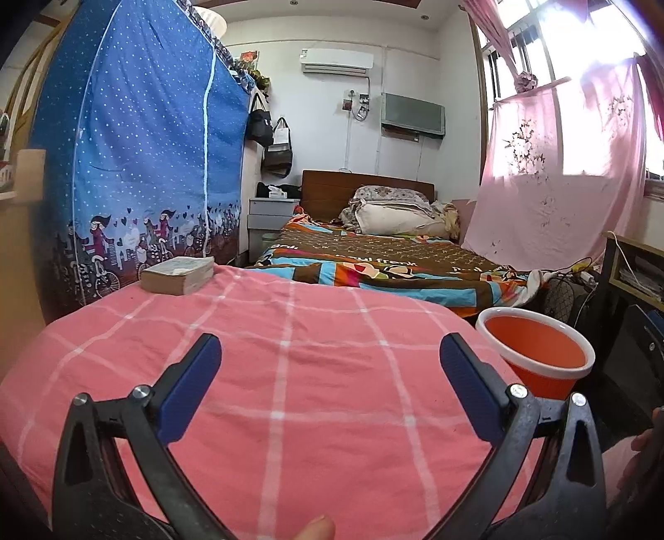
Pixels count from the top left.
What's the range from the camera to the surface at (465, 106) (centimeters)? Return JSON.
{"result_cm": 182.6}
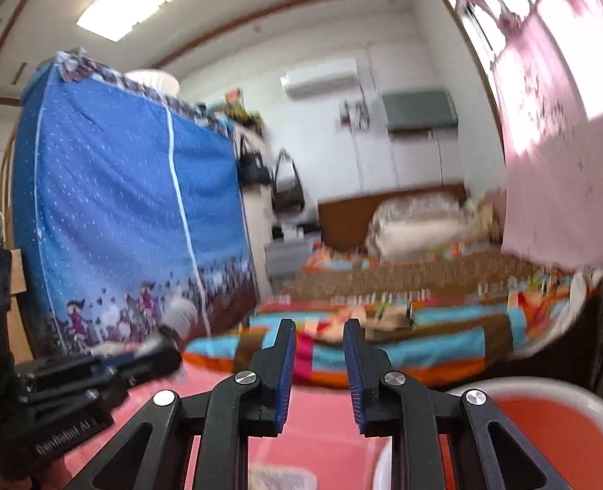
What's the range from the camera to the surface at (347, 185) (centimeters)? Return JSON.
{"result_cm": 255.0}
